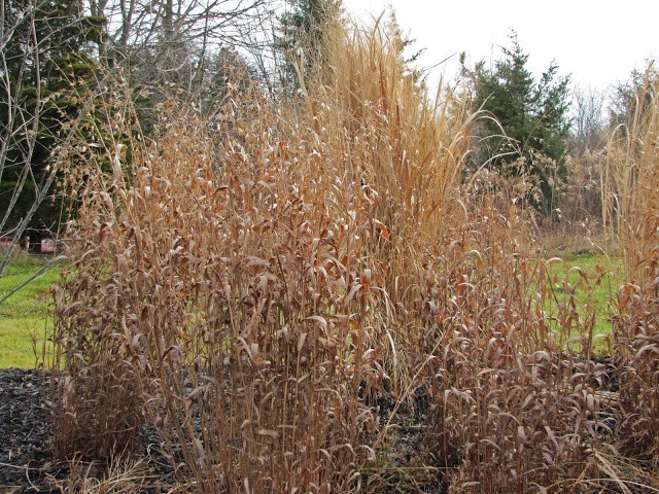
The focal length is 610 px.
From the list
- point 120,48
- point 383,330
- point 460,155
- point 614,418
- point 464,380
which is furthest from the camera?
point 120,48

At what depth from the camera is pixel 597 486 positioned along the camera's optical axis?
78.4 inches

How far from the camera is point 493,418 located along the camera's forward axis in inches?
77.2

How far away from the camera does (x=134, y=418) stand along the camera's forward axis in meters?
2.60

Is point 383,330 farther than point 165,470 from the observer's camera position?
Yes

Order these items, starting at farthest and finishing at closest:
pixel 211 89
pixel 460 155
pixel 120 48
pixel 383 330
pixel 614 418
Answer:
pixel 211 89 → pixel 120 48 → pixel 460 155 → pixel 383 330 → pixel 614 418

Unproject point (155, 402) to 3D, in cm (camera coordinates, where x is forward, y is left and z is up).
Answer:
(217, 62, -55)

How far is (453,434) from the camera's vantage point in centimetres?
236

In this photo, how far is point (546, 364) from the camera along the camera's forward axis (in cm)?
203

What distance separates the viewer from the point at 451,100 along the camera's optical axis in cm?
398

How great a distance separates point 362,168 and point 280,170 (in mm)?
1511

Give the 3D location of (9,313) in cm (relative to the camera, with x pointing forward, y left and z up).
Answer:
(682, 356, -74)

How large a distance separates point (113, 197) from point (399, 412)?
10.4 feet

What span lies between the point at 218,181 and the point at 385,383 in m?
1.62

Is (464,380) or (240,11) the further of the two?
(240,11)

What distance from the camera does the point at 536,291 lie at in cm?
230

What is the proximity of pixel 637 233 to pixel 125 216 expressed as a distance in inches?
89.8

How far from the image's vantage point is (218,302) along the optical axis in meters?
1.90

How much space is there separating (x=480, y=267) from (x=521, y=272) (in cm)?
26

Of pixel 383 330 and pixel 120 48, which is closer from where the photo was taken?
pixel 383 330

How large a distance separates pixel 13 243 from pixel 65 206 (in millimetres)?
5962

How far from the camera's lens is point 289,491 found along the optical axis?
186 centimetres

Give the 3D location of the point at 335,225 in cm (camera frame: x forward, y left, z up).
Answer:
(211, -2, 7)
